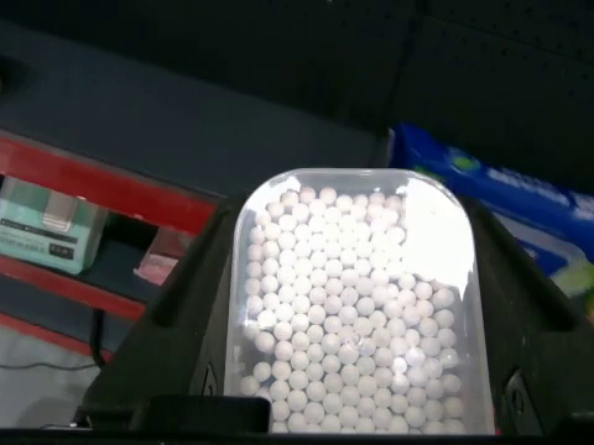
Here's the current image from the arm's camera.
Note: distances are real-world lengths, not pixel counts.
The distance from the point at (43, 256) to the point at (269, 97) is 53.5 centimeters.
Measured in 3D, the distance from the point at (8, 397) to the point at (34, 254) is 65.7 centimeters.
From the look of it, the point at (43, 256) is 72.5 centimeters from the camera.
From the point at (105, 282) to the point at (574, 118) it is 76.1 centimeters.
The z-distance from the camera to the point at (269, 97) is 43.9 centimeters.
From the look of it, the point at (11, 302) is 104.4 centimeters from the camera.
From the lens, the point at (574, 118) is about 48.1 centimeters away.
